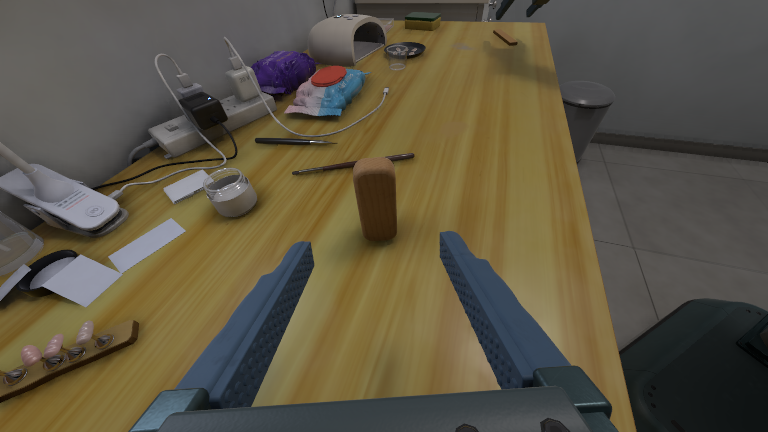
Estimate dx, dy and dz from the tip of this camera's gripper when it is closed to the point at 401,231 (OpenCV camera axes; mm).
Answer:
(24, -3, 130)

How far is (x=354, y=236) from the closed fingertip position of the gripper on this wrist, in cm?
13.2

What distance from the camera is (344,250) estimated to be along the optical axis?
28.4 centimetres

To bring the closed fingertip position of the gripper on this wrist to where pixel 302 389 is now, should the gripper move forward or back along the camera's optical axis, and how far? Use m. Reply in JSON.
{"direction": "forward", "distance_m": 0.033}

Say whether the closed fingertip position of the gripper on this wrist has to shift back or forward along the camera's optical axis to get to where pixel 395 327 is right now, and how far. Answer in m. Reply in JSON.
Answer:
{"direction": "forward", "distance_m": 0.060}

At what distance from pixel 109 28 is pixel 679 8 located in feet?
6.249

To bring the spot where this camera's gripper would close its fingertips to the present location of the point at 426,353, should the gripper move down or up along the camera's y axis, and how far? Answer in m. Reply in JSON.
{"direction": "down", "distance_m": 0.087}

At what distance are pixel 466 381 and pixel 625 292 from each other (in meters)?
1.158

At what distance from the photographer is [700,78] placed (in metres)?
1.290

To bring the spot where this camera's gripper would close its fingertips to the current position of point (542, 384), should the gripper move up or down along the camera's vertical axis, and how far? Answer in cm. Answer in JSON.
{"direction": "down", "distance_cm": 2.1}

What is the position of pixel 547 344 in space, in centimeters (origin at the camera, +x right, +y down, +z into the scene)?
(4.7, 3.7, 7.8)

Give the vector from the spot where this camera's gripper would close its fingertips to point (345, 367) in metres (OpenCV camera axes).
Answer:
(-0.025, 0.096, 0.042)

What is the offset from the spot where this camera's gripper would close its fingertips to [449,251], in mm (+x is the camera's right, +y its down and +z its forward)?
(39, -2, -26)

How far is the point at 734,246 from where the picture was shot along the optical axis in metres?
1.103

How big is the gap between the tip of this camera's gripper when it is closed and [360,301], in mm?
97

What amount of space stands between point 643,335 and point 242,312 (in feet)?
3.326

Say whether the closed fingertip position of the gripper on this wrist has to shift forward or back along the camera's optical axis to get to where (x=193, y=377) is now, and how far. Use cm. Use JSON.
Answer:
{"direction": "back", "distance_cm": 9.1}

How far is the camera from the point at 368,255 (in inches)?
10.94

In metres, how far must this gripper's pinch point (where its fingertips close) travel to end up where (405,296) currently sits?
0.097

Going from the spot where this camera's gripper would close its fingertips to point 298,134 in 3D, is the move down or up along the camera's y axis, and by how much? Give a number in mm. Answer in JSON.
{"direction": "up", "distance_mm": 152}
